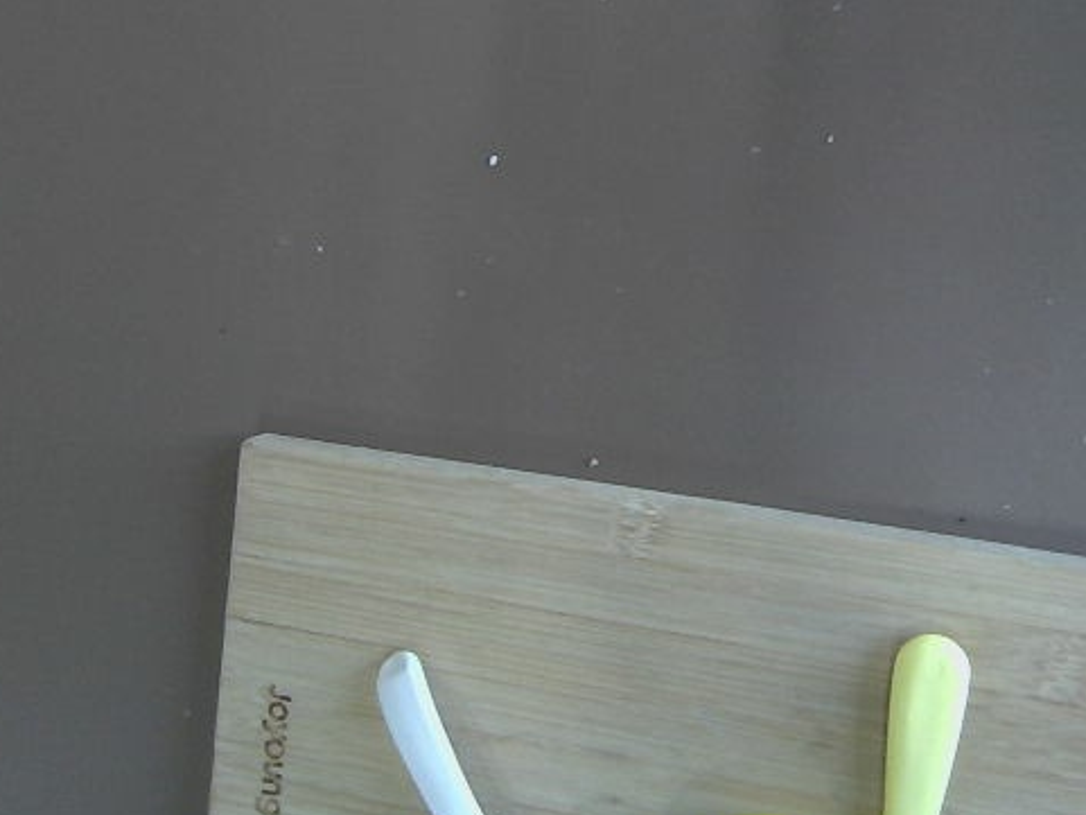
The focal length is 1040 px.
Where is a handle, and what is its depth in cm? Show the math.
Pixel: (929, 676)
Opposite edges: (889, 737), (956, 746)
Size in pixels = √((956 - 889)² + (746 - 737)²) = 68 px
Real size ≈ 2.0 cm
Depth = focal length · real size / size in pixels = 1040 · 2.0 / 68 = 30.6 cm
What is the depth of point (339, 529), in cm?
35.9
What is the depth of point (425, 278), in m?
0.368
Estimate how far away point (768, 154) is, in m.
0.342
